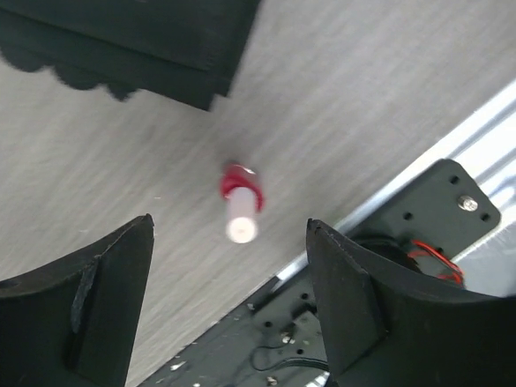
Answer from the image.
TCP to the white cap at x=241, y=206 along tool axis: 0.03 metres
